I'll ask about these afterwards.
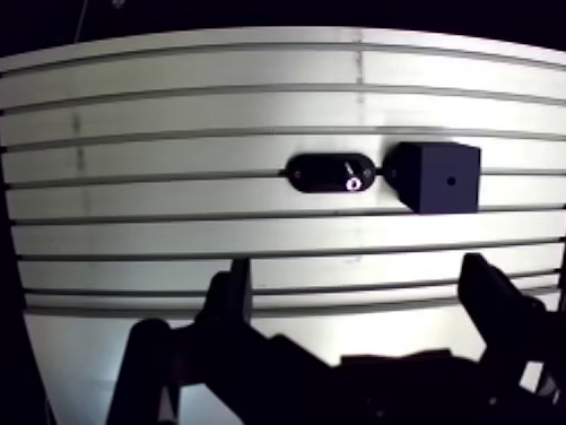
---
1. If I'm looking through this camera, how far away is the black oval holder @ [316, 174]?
In camera coordinates, the black oval holder @ [316, 174] has a depth of 0.493 m.
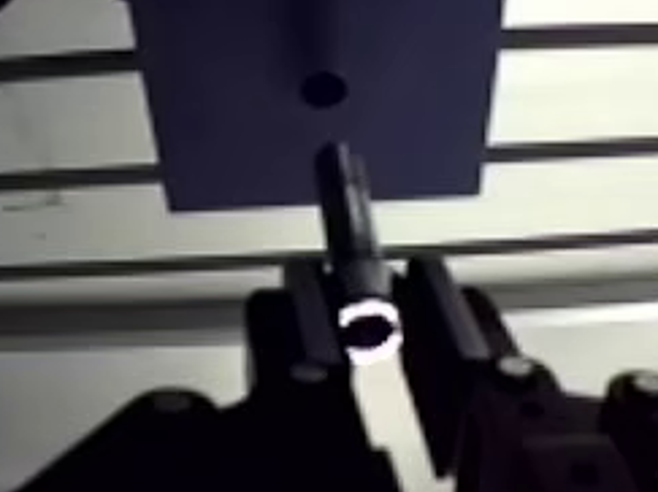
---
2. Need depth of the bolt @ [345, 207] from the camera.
The bolt @ [345, 207] has a depth from the camera of 0.190 m.
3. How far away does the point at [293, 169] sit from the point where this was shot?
Seen from the camera, the point at [293, 169] lies at a depth of 0.235 m.
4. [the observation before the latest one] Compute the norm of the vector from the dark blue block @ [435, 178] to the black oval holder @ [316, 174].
distance from the dark blue block @ [435, 178] to the black oval holder @ [316, 174] is roughly 0.134 m
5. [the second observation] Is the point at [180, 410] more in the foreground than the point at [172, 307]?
Yep
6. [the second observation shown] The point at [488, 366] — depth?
The depth at the point at [488, 366] is 0.145 m.
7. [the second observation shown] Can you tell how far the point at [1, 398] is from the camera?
The point at [1, 398] is at a depth of 0.421 m.
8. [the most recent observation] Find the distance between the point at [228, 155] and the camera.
The z-distance from the camera to the point at [228, 155] is 0.229 m.
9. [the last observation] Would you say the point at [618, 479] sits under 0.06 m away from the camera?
Nope
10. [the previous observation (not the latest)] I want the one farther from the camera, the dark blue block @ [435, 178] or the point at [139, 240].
Of the dark blue block @ [435, 178] and the point at [139, 240], the one farther from the camera is the point at [139, 240].
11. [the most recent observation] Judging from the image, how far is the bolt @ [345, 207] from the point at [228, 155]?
The vector from the bolt @ [345, 207] to the point at [228, 155] has a length of 0.048 m.
